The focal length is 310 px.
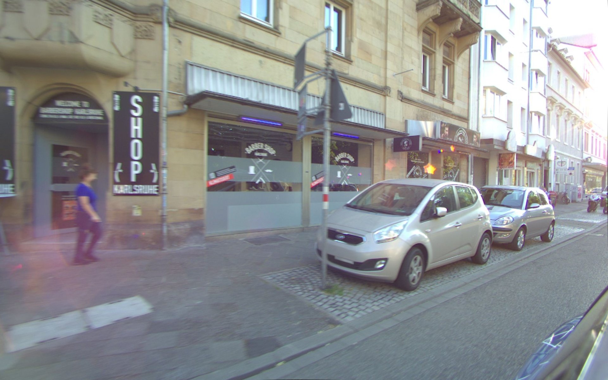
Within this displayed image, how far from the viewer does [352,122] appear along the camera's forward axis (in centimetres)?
848

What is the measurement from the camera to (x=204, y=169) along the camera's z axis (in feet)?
22.6

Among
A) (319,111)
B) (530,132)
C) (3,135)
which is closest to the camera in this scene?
(319,111)

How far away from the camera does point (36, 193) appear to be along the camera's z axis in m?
6.50

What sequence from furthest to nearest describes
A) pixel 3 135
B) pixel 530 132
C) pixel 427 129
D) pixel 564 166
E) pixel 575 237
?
pixel 564 166, pixel 530 132, pixel 427 129, pixel 575 237, pixel 3 135

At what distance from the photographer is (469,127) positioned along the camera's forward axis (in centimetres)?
1301

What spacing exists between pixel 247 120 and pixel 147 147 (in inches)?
92.2

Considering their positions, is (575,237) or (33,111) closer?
(33,111)

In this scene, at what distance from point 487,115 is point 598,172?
3428cm

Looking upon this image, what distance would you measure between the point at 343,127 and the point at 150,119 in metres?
5.08

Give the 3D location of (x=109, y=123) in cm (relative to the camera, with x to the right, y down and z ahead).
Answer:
(-377, -121, 623)

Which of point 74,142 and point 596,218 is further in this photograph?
point 596,218

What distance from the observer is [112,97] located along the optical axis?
6217 millimetres

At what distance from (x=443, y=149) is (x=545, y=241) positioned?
5.90 meters

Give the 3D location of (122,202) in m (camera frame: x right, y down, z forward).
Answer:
(-3.53, 0.31, 6.26)

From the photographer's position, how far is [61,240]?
6157 mm

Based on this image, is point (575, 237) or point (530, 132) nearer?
point (575, 237)

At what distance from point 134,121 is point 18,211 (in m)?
2.72

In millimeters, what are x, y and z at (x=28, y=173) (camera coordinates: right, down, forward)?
(-5351, -251, 6209)

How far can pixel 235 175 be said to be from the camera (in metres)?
7.43

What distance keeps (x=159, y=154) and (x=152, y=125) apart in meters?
0.57

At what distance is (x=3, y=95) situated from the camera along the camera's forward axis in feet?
19.6

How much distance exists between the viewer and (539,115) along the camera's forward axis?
21829mm
